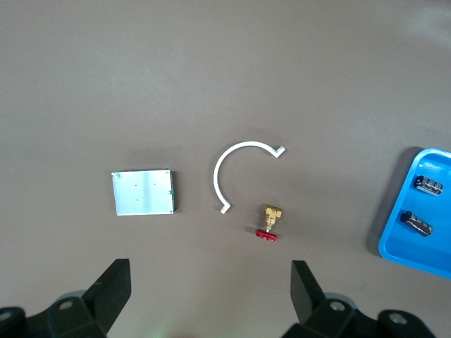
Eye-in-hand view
The in-plane displacement between the gripper axis and the white curved strip amounts to 6 centimetres to the right and 8 centimetres up.
Projected onto the approach axis, the distance from the fingertips to the white curved strip comes to 44 centimetres.
